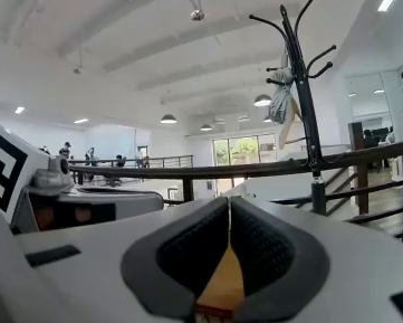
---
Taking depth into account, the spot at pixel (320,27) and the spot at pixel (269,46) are 1.95m apart.
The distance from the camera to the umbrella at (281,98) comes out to 0.54m.
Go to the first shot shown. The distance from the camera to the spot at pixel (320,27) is 1.60m.
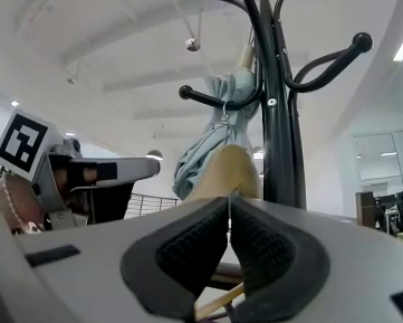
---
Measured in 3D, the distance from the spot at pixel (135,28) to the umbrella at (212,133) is 3.20m.
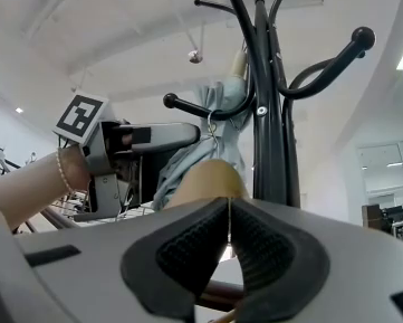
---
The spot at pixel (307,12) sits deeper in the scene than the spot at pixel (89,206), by 1.16m.
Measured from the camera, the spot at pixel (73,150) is 0.19m away.
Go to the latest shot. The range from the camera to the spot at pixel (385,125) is 1.83m.
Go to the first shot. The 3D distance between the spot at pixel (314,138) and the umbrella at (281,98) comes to 0.19m.
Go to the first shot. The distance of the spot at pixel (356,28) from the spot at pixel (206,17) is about 2.70m.
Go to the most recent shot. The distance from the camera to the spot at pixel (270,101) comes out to 0.17m.
